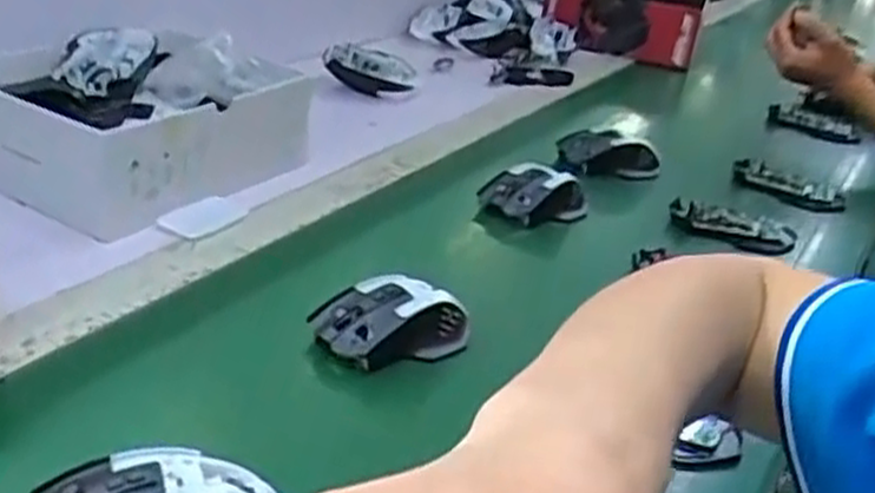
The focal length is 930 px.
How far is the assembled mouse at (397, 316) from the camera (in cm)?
61.6
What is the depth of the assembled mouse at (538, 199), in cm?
84.0
